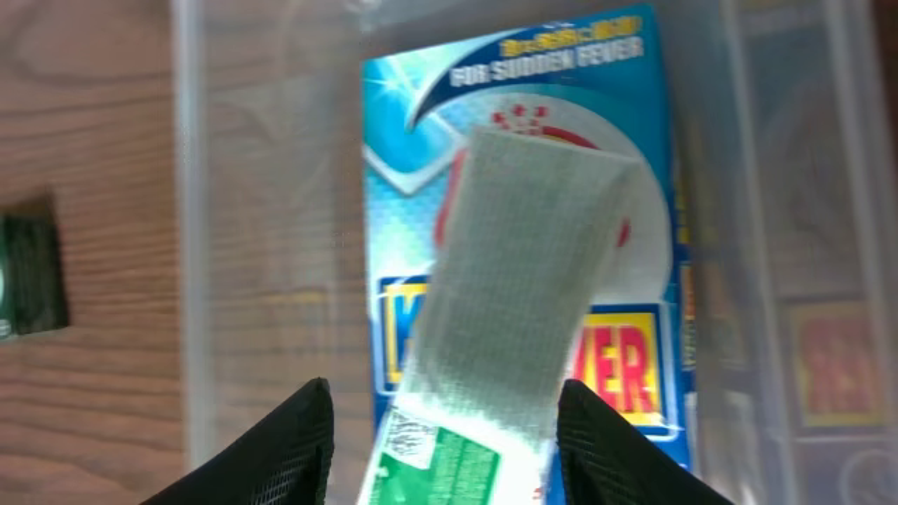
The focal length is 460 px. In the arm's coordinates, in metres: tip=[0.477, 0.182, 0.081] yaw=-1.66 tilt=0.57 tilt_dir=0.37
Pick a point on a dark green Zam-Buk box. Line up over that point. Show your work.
Dark green Zam-Buk box: pixel (32, 293)
Spot straight below the gripper: (472, 389)
Offset right in the picture ≈ -0.237 m
Offset up in the picture ≈ 0.021 m
Picture right, in the arm's axes = (cos(yaw), sin(yaw)) = (cos(-1.66), sin(-1.66)) = (-0.089, -0.996)
Picture up, in the arm's axes = (-sin(yaw), cos(yaw)) = (0.996, -0.089)
Move = offset right * picture right + offset up * picture up = -0.237 * (-0.089, -0.996) + 0.021 * (0.996, -0.089) = (0.042, 0.234) m
Target = tip + move = (0.477, 0.182) + (0.042, 0.234) = (0.519, 0.416) m
Distance to move = sqrt(0.042^2 + 0.234^2) = 0.238 m
Lined up before moving (within 0.02 m)? 0.238 >= 0.02, so no
